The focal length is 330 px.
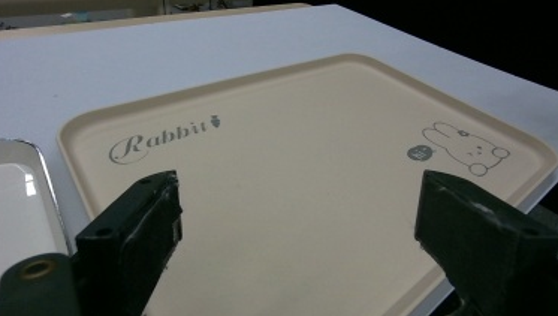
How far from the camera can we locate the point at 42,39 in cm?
39.9

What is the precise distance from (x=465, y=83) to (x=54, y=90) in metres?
0.490

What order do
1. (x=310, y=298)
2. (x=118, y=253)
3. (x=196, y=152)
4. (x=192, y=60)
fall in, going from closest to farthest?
(x=118, y=253) → (x=310, y=298) → (x=196, y=152) → (x=192, y=60)

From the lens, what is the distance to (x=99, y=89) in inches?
12.93

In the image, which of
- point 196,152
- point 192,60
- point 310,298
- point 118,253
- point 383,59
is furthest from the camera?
point 383,59

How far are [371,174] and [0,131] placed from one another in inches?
12.14

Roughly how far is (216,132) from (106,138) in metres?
0.090

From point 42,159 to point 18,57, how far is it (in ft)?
0.717

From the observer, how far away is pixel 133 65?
379mm

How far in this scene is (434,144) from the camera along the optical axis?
32.7cm

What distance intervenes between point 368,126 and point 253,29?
291 millimetres

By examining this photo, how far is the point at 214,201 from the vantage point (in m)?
0.230

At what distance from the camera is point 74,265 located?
0.064 m

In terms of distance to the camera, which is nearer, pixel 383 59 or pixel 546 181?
pixel 546 181

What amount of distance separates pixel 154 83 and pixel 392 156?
0.258 m

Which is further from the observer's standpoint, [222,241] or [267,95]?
[267,95]

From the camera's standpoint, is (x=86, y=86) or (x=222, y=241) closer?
(x=222, y=241)

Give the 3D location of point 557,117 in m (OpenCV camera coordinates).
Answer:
(0.330, -0.048, 0.390)

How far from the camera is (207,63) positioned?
407 mm

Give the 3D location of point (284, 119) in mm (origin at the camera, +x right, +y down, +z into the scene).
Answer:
(6, -39, 326)

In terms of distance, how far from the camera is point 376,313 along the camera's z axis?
0.598 ft

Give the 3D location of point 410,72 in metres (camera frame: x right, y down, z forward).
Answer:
(0.181, -0.117, 0.452)

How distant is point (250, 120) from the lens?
0.317 meters
